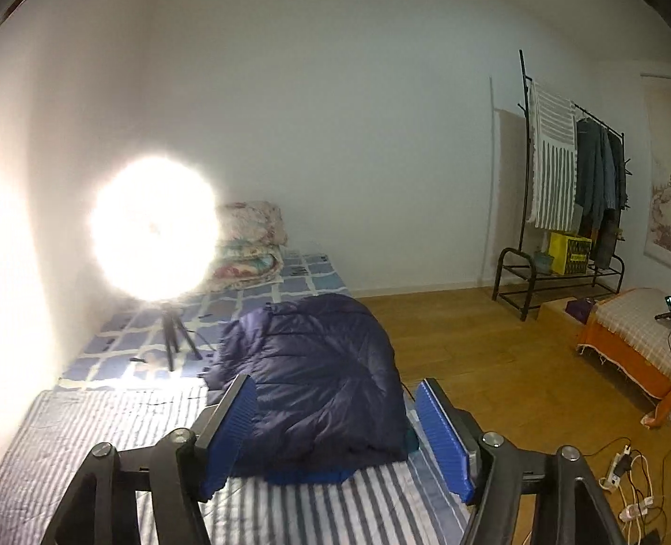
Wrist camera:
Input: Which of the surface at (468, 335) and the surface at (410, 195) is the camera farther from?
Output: the surface at (410, 195)
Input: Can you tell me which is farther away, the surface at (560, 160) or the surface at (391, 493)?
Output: the surface at (560, 160)
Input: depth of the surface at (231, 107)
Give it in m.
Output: about 1.4 metres
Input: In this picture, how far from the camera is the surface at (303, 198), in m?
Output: about 1.6 metres
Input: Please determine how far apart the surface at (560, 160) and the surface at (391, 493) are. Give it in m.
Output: about 2.1 metres
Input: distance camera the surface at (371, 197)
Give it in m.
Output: about 1.7 metres
